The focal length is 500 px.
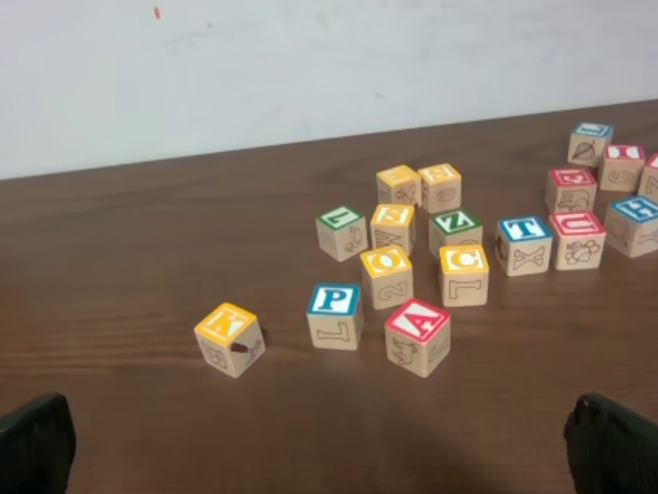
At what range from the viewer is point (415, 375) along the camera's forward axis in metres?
0.30

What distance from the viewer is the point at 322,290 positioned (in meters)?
0.33

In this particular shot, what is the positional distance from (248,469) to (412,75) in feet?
1.51

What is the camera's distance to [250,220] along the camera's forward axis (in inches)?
18.77

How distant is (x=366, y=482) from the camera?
0.25 m

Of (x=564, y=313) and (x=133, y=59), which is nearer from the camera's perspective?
(x=564, y=313)

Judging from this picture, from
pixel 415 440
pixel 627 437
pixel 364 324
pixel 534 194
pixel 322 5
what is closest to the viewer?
pixel 627 437

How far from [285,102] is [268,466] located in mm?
433

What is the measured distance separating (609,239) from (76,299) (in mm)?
421

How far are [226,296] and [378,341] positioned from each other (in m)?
0.13

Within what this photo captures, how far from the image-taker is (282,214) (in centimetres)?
48.0

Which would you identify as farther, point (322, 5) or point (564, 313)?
point (322, 5)

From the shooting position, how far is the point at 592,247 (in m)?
0.35

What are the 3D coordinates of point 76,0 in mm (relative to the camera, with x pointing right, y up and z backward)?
(-270, 264, -527)

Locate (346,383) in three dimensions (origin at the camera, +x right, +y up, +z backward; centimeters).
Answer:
(1.0, -8.2, -30.5)

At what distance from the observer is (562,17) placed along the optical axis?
1.756ft

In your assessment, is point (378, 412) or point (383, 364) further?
point (383, 364)

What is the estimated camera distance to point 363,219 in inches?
15.66

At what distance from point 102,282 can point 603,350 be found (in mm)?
379

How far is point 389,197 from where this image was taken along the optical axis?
0.45 metres

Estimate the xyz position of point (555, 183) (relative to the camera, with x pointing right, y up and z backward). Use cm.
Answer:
(18.1, 5.1, -40.6)

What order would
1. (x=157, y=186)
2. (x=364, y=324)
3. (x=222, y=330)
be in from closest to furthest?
(x=222, y=330), (x=364, y=324), (x=157, y=186)

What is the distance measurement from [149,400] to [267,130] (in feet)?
1.26
